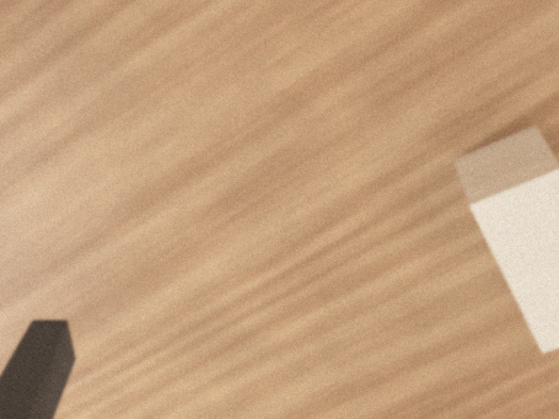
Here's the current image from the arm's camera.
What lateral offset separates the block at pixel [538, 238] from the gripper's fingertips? 7.4cm to the right or so.
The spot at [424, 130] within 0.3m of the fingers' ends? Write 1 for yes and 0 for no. 1
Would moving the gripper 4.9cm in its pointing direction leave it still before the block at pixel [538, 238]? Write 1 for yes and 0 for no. 1
